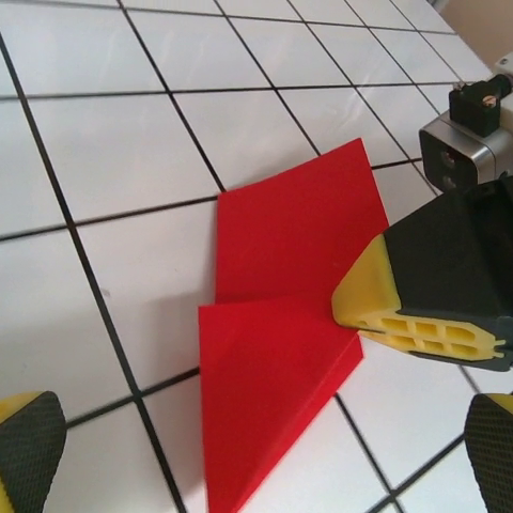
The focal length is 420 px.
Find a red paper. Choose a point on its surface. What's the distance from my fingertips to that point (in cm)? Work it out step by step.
Where the fingertips would meet: pixel (265, 412), depth ~ 9.4 cm
Red paper: pixel (295, 229), depth ~ 25.2 cm
Forward = object depth - fingertip depth = 25.2 - 9.4 = 15.8 cm
Right of the fingertips ~ 2.0 cm
Down from the fingertips ~ -5.2 cm
Distance = sqrt(forward**2 + right**2 + down**2) = sqrt(15.8**2 + 2.0**2 + (-5.2)**2) = 16.8 cm
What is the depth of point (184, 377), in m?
0.21
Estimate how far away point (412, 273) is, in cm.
15.6
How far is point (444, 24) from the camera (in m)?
0.62
